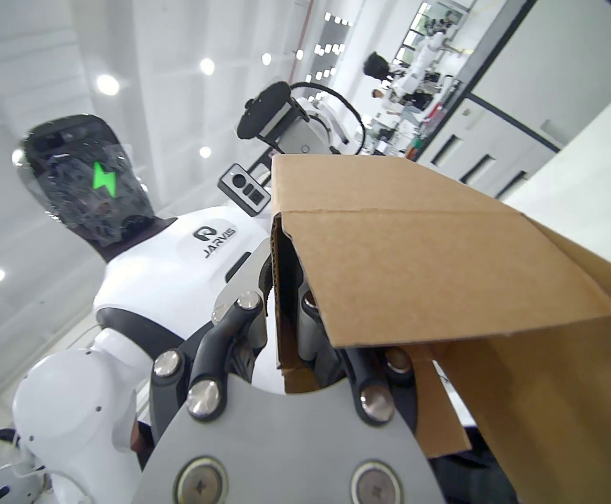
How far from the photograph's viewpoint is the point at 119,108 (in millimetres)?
3239

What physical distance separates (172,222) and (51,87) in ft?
13.355

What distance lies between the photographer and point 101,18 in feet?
8.386

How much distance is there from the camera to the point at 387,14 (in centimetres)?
429.2

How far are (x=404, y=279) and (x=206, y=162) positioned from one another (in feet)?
17.071

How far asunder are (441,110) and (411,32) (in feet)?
17.682

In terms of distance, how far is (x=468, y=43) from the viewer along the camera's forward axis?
140.84 inches

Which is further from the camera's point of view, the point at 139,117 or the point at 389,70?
the point at 139,117

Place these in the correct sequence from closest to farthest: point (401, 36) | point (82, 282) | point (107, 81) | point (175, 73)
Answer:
point (107, 81) < point (175, 73) < point (82, 282) < point (401, 36)

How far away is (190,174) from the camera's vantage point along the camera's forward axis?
4443 millimetres

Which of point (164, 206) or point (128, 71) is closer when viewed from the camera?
point (128, 71)

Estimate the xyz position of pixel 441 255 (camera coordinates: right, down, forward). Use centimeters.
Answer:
(4.8, 0.3, 7.3)

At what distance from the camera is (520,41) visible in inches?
20.09

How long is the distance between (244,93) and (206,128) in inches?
45.39

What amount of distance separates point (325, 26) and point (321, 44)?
34.1 centimetres

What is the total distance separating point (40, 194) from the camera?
1.061ft

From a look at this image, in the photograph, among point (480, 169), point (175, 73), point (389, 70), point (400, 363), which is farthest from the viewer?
point (175, 73)

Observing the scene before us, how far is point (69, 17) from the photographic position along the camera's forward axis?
2362 mm

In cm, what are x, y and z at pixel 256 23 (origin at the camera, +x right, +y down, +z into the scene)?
(-70.8, -412.4, 401.3)

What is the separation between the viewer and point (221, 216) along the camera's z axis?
1.280ft

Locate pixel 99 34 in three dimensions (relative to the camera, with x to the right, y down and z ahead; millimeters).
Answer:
(-2500, -2706, 2627)

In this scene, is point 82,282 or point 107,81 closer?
point 107,81

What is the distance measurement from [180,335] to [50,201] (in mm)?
293
